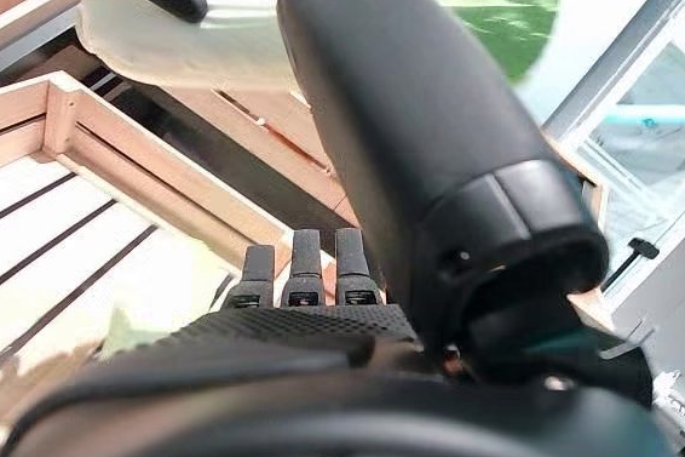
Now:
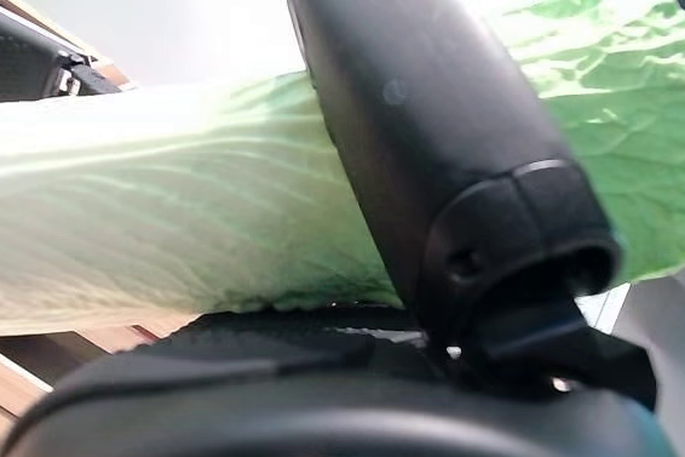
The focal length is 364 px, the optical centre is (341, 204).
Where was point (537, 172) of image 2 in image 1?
moved
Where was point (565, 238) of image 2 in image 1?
on the gripper
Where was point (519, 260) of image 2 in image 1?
on the gripper
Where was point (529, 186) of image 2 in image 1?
moved
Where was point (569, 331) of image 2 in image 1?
on the gripper
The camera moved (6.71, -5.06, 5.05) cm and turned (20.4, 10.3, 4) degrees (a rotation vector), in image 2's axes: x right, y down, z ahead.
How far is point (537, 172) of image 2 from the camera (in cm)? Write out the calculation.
In image 1: it moved, so can't triangulate
Depth ~ 5.3 cm
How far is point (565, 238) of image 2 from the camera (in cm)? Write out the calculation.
In image 1: it moves with the camera, so can't triangulate
Depth ~ 5.1 cm
